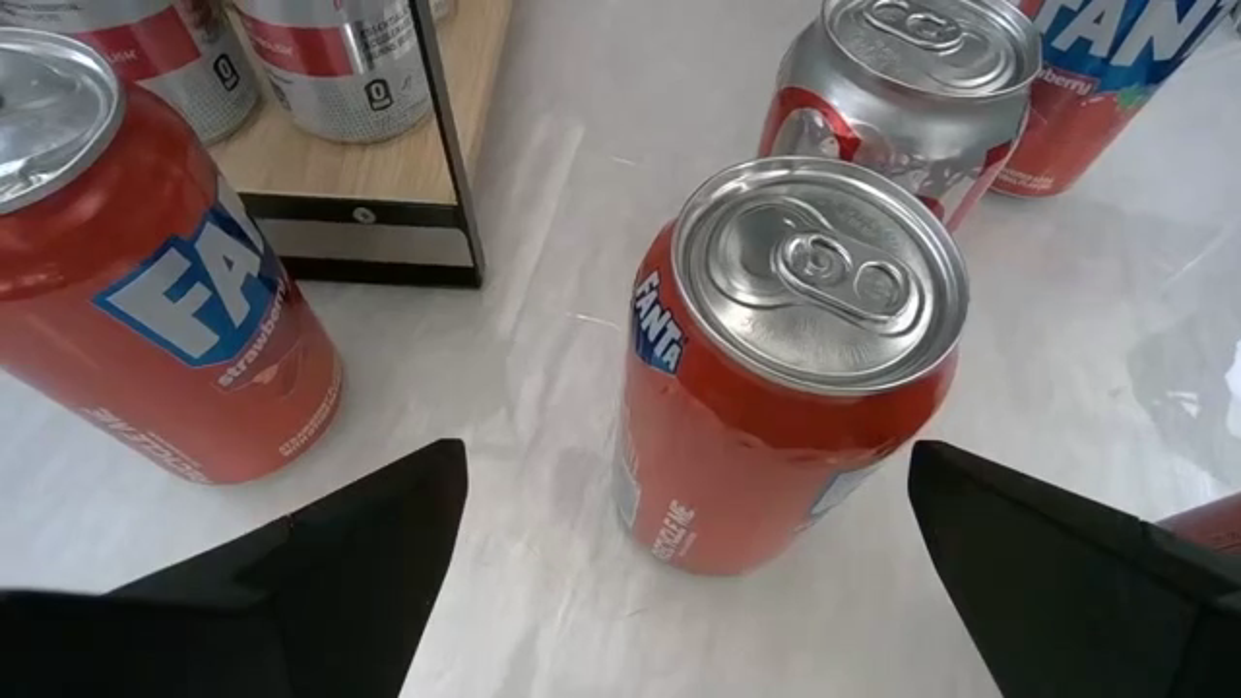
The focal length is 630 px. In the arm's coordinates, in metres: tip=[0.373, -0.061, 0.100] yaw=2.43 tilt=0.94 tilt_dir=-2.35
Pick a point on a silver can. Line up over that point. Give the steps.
Silver can: pixel (906, 70)
Where the gripper would land: (629, 601)
Error right in the picture ~ 0.054 m
Error up in the picture ~ 0.091 m
Picture right, in the arm's axes = (cos(yaw), sin(yaw)) = (cos(2.43), sin(2.43)) = (-0.757, 0.653)
Picture up, in the arm's axes = (-sin(yaw), cos(yaw)) = (-0.653, -0.757)
Move = error right * picture right + error up * picture up = 0.054 * (-0.757, 0.653) + 0.091 * (-0.653, -0.757) = (-0.100, -0.034) m
New position = tip + move = (0.373, -0.061) + (-0.100, -0.034) = (0.273, -0.095) m
Distance to move = sqrt((-0.100)**2 + (-0.034)**2) = 0.106 m
Lined up to begin with (within 0.02 m)? 0.106 >= 0.02, so no
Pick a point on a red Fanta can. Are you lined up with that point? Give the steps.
Red Fanta can: pixel (1117, 41)
Where the gripper would land: (629, 601)
Error right in the picture ~ 0.173 m
Error up in the picture ~ 0.179 m
Picture right, in the arm's axes = (cos(yaw), sin(yaw)) = (cos(2.43), sin(2.43)) = (-0.757, 0.653)
Picture up, in the arm's axes = (-sin(yaw), cos(yaw)) = (-0.653, -0.757)
Move = error right * picture right + error up * picture up = 0.173 * (-0.757, 0.653) + 0.179 * (-0.653, -0.757) = (-0.248, -0.023) m
New position = tip + move = (0.373, -0.061) + (-0.248, -0.023) = (0.125, -0.084) m
Distance to move = sqrt((-0.248)**2 + (-0.023)**2) = 0.249 m
Lined up (within 0.02 m)? 0.249 >= 0.02, so no
